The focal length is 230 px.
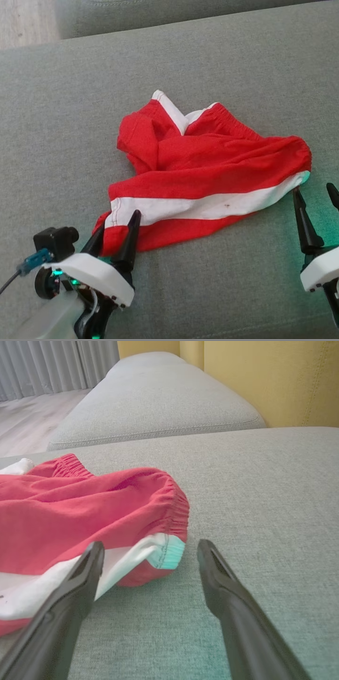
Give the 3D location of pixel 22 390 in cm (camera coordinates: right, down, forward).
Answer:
(-208.2, -171.8, 321.4)

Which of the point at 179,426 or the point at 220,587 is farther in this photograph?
the point at 179,426

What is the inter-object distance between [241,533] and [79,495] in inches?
4.89

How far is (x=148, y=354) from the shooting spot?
208.5 cm

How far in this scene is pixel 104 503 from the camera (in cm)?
14.8

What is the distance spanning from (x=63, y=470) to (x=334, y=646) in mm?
224

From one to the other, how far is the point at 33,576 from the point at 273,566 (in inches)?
6.27

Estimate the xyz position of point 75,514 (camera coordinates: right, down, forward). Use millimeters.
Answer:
(-59, 3, 142)

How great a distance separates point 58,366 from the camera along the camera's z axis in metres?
3.10

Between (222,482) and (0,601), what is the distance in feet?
0.69

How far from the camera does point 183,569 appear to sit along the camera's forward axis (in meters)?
0.16

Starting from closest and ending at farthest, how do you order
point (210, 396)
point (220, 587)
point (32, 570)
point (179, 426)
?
point (220, 587), point (32, 570), point (179, 426), point (210, 396)

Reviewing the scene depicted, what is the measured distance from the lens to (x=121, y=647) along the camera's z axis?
12.3 centimetres

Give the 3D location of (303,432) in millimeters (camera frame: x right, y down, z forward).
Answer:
(200, -116, 373)

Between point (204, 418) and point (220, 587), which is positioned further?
point (204, 418)

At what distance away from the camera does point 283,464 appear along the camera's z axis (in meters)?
0.27

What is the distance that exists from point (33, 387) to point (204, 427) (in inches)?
144.73

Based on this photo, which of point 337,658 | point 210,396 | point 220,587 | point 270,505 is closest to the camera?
point 220,587

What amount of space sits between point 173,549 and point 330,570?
106 mm

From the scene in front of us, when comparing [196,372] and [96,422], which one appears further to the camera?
[196,372]

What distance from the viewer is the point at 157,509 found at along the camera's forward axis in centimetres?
13.9

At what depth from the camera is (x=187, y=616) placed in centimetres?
13.6

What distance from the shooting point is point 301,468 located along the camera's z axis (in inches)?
10.42
